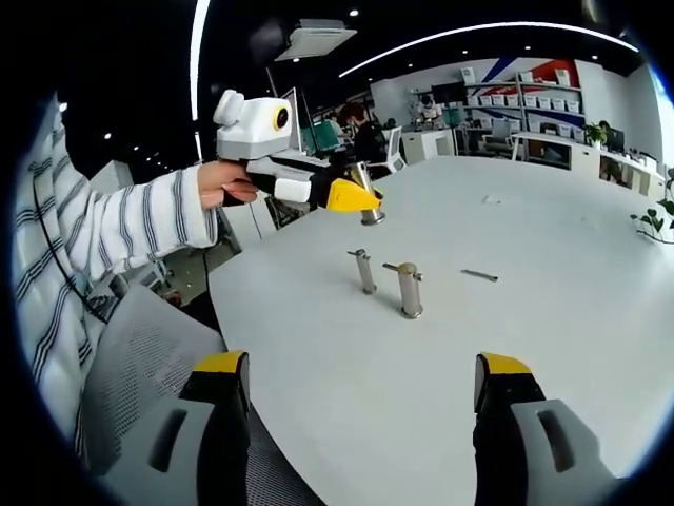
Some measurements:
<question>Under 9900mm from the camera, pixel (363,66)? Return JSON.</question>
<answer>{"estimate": true}</answer>
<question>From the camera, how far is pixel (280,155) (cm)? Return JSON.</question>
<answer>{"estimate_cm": 22.3}</answer>
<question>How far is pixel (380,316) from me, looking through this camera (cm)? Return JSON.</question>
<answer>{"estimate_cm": 25.7}</answer>
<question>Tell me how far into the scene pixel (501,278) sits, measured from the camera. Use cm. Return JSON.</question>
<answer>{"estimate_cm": 24.6}</answer>
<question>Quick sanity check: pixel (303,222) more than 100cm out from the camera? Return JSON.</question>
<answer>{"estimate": false}</answer>
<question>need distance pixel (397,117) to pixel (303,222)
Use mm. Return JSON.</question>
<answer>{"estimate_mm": 5485}</answer>
